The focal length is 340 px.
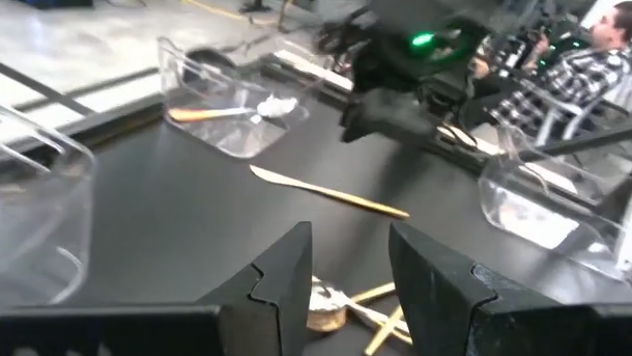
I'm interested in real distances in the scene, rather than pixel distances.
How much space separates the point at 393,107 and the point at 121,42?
2977 millimetres

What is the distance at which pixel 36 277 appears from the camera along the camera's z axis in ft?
0.838

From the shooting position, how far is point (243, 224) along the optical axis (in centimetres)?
36.2

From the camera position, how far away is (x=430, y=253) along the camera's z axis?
8.0 centimetres

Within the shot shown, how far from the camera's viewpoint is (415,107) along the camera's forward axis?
0.271 m

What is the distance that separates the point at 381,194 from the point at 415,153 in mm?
184

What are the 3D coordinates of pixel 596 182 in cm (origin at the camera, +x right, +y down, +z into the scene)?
(50.8, 0.8, 59.3)

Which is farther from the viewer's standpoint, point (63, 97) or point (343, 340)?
point (63, 97)

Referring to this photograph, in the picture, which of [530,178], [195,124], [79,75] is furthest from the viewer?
[79,75]

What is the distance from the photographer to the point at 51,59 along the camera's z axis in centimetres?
209.3

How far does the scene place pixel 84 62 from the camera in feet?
7.170

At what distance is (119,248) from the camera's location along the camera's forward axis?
0.297 meters

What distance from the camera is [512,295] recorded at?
0.060 m

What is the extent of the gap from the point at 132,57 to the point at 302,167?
250.9 centimetres

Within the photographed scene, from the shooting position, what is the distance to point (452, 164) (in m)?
0.631

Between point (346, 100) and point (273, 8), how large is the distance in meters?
4.473

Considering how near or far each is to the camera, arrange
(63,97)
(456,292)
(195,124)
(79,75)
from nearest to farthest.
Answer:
(456,292) < (195,124) < (63,97) < (79,75)

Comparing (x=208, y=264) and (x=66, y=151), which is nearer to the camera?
(x=66, y=151)

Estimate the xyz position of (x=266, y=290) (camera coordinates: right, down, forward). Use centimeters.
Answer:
(-0.9, 2.1, 6.3)

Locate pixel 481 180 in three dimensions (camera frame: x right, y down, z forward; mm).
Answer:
(297, 4, 596)

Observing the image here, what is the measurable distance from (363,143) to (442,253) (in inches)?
20.48

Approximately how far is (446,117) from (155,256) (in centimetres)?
56.7
